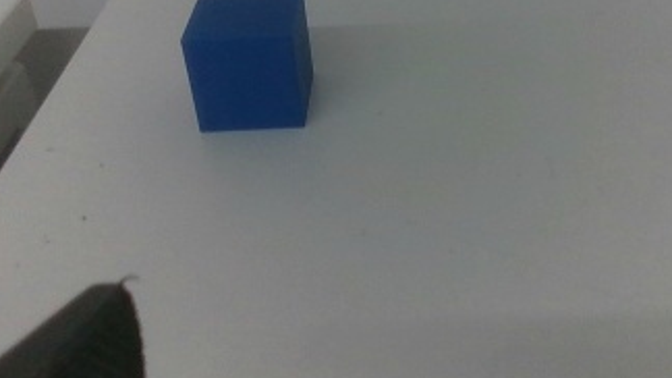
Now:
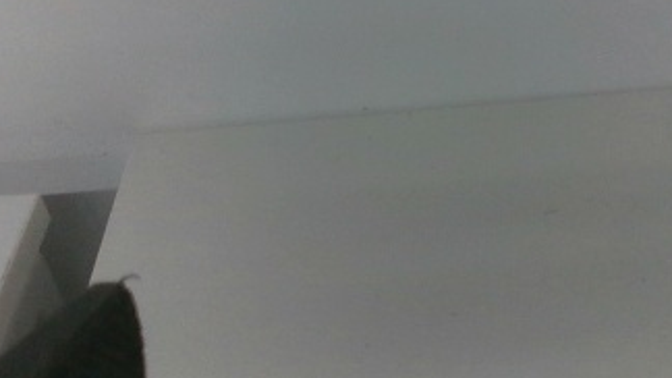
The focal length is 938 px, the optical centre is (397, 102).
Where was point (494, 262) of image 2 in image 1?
[522, 52]
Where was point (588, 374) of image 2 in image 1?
[630, 142]
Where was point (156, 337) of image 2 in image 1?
[125, 103]
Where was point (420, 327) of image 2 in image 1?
[432, 101]
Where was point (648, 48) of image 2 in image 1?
out of view
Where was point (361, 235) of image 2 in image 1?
[370, 30]
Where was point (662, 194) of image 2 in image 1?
out of view
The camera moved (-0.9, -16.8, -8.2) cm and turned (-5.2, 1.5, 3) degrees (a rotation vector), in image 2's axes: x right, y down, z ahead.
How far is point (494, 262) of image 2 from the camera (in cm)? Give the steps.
In image 1: (522, 52)
Lens distortion: small
Without the rotation = (522, 52) rotated by (5.2, -1.5, -3) degrees = (493, -40)
Disparity in y = -40 - 262 = -302 px
Pixels from centre = -40 - 102 = -142 px
Depth = (focal length * move down - pixels from centre * move ahead) / disparity = (938 * (-16.8) - (-142) * (-8.2)) / (-302) = (-15758.4 - 1164.4) / (-302) = -16922.8 / (-302) = 56.0 cm
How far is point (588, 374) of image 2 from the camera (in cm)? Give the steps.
In image 1: (630, 142)
Lens distortion: small
Without the rotation = (630, 142) rotated by (5.2, -1.5, -3) degrees = (604, 45)
Disparity in y = 45 - 374 = -329 px
Pixels from centre = 45 - 102 = -57 px
Depth = (focal length * move down - pixels from centre * move ahead) / disparity = (938 * (-16.8) - (-57) * (-8.2)) / (-329) = (-15758.4 - 467.4) / (-329) = -16225.8 / (-329) = 49.3 cm
